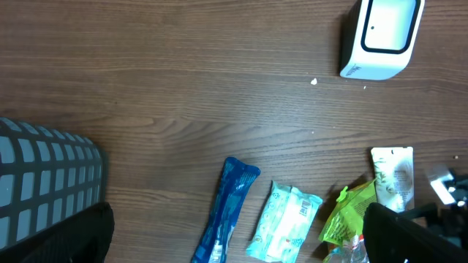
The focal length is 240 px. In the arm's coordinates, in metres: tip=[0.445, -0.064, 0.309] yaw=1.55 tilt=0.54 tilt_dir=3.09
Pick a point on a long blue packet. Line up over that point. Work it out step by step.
Long blue packet: at (241, 174)
Where the gripper would land: (231, 168)
Offset right in the picture ≈ 0.016 m
Offset up in the picture ≈ -0.007 m
Picture right, in the arm's axes = (cos(yaw), sin(yaw)) = (cos(1.55), sin(1.55)) = (0.021, 1.000)
Picture up, in the arm's axes = (-sin(yaw), cos(yaw)) = (-1.000, 0.021)
Move = offset right * picture right + offset up * picture up = 0.016 * (0.021, 1.000) + (-0.007) * (-1.000, 0.021) = (0.007, 0.016) m
Target = tip + move = (0.445, -0.064) + (0.007, 0.016) = (0.452, -0.048) m
Length of the move = sqrt(0.007^2 + 0.016^2) = 0.017 m
Lined up before the move (within 0.02 m)? 0.017 < 0.02, so yes
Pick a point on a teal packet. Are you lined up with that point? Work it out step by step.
Teal packet: at (291, 207)
Where the gripper would land: (231, 168)
Offset right in the picture ≈ 0.095 m
Offset up in the picture ≈ -0.059 m
Picture right, in the arm's axes = (cos(yaw), sin(yaw)) = (cos(1.55), sin(1.55)) = (0.021, 1.000)
Picture up, in the arm's axes = (-sin(yaw), cos(yaw)) = (-1.000, 0.021)
Move = offset right * picture right + offset up * picture up = 0.095 * (0.021, 1.000) + (-0.059) * (-1.000, 0.021) = (0.061, 0.094) m
Target = tip + move = (0.445, -0.064) + (0.061, 0.094) = (0.506, 0.030) m
Length of the move = sqrt(0.061^2 + 0.094^2) = 0.112 m
Lined up (within 0.02 m)? 0.112 >= 0.02, so no
